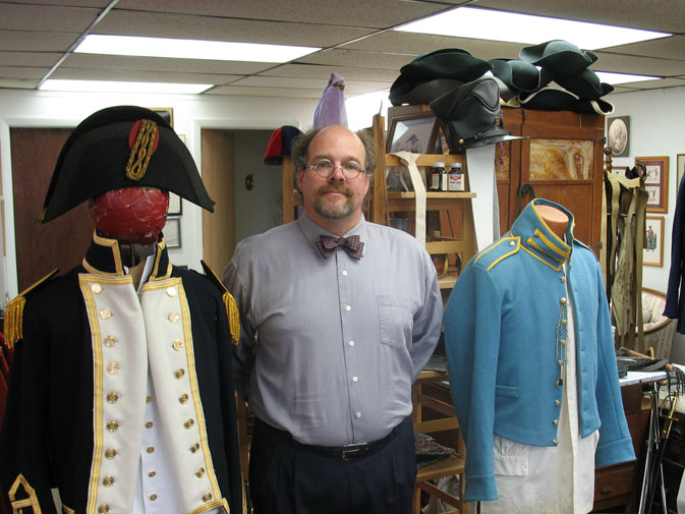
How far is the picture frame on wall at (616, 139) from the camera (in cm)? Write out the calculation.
Opposite edges: (618, 115), (618, 157)
Physical size ≈ 36.8 cm
Size in pixels = 157 - 115 = 42 px
Focal length ≈ 740 px
Depth = focal length × physical size / size in pixels = 740 × 36.8 / 42 = 648.4 cm
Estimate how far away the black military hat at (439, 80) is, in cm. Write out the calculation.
Opposite edges: (392, 104), (481, 59)
Physical size ≈ 36.7 cm
Size in pixels = √((481 - 392)² + (104 - 59)²) = 100 px
Depth = focal length × physical size / size in pixels = 740 × 36.7 / 100 = 271.6 cm
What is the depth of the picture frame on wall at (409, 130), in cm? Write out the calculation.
Opposite edges: (388, 132), (438, 132)
Physical size ≈ 19.6 cm
Size in pixels = 438 - 388 = 50 px
Depth = focal length × physical size / size in pixels = 740 × 19.6 / 50 = 290.1 cm
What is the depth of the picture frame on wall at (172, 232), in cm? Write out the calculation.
Opposite edges: (172, 216), (172, 248)
Physical size ≈ 27.4 cm
Size in pixels = 248 - 216 = 32 px
Depth = focal length × physical size / size in pixels = 740 × 27.4 / 32 = 633.6 cm
